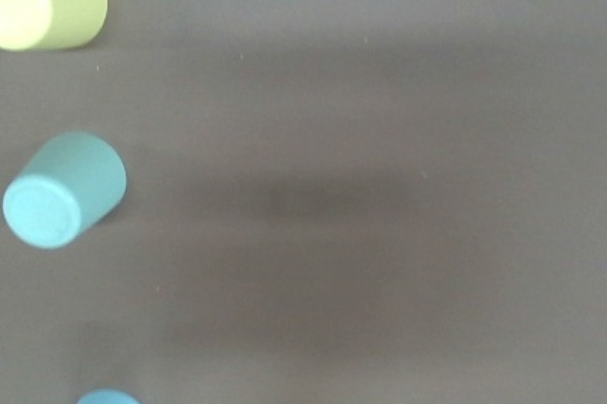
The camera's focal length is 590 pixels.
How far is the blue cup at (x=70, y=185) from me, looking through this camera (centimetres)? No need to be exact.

Approx. 42 centimetres

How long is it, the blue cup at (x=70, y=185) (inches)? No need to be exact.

Approx. 4 inches

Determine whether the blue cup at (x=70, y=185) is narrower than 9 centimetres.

Yes

